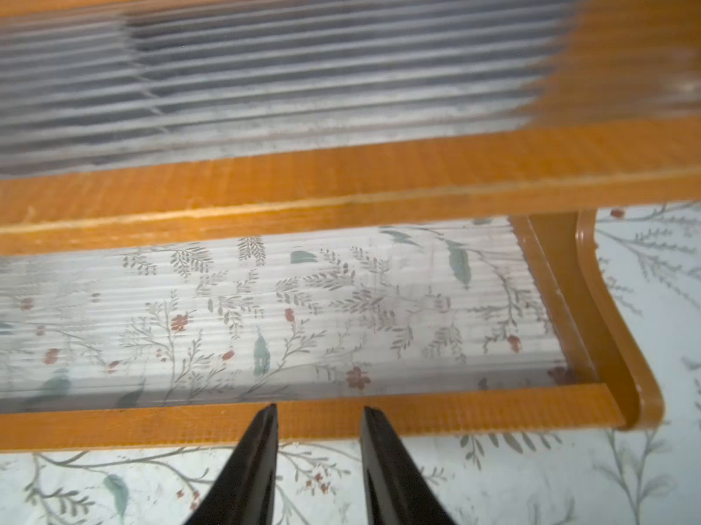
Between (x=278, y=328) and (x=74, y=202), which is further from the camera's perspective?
(x=278, y=328)

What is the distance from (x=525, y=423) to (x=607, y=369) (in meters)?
0.057

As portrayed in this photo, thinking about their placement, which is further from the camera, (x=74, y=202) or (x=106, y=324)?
(x=106, y=324)

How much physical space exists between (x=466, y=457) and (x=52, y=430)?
25.1 centimetres

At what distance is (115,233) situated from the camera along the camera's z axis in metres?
0.085

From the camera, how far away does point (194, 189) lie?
87 mm

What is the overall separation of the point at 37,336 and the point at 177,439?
0.492ft

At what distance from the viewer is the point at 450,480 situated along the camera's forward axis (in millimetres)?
177

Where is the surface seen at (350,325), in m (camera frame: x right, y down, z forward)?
(-0.001, 0.042, 0.214)

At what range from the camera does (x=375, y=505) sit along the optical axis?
0.083m

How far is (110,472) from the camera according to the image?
169mm

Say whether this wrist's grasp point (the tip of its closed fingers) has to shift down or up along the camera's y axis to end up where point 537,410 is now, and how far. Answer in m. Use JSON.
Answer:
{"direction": "down", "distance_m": 0.028}

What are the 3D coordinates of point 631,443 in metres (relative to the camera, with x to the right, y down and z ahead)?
(0.161, 0.098, 0.189)

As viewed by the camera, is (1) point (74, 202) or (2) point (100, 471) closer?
(1) point (74, 202)

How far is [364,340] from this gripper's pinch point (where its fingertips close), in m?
0.116

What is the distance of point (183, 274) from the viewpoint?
230 millimetres

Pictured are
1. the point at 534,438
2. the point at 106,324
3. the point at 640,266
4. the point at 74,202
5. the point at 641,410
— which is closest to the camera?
the point at 74,202

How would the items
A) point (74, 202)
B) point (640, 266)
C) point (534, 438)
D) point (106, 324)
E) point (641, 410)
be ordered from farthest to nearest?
1. point (640, 266)
2. point (106, 324)
3. point (534, 438)
4. point (641, 410)
5. point (74, 202)

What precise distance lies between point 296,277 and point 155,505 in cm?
15.6

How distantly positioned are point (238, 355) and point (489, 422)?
0.528ft

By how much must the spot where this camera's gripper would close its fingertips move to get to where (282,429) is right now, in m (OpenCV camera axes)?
(-0.032, 0.043, 0.077)

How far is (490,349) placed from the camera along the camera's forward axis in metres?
0.209

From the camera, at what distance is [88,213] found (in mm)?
82

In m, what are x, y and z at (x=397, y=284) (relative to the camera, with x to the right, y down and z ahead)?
(0.034, 0.015, 0.229)

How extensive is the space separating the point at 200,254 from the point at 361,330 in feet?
0.483

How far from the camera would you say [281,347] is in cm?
20.7

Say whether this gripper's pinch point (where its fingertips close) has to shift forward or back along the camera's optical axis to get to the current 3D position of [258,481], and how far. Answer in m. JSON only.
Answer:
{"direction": "back", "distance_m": 0.027}
